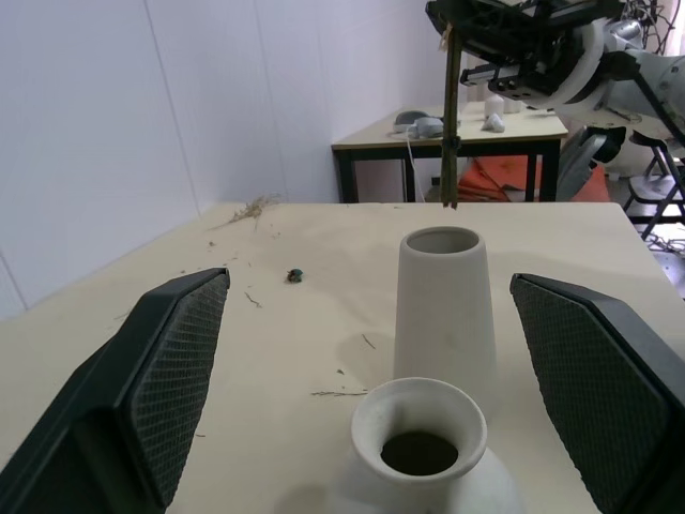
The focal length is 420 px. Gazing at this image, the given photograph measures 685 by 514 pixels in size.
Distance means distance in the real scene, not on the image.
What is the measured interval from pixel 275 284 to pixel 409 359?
28.6cm

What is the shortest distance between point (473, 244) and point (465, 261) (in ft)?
0.091

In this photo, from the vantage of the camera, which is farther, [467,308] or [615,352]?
[467,308]

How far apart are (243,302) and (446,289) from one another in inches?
12.06

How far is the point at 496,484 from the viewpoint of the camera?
0.476ft

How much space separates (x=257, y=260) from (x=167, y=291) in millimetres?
570

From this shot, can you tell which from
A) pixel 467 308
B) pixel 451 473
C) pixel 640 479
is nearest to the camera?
pixel 640 479

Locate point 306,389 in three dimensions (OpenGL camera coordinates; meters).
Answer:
(-0.030, -0.110, -0.355)

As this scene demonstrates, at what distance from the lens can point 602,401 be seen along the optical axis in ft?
0.229

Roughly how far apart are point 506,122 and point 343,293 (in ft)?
3.481

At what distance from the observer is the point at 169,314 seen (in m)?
0.073

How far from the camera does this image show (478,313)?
0.915 ft

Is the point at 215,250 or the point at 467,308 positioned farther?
the point at 215,250

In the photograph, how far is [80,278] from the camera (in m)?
0.654

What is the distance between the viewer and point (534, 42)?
275 mm

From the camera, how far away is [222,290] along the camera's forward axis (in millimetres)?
99

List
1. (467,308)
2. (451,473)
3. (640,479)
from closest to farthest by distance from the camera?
(640,479)
(451,473)
(467,308)

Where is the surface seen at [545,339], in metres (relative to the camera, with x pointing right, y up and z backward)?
(0.043, -0.017, -0.089)

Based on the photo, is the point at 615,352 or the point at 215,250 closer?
the point at 615,352

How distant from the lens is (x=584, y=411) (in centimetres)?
7.4

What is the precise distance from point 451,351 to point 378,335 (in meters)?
0.138

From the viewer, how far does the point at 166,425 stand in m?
0.068

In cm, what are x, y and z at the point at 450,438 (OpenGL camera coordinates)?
(4.1, -6.8, -16.0)
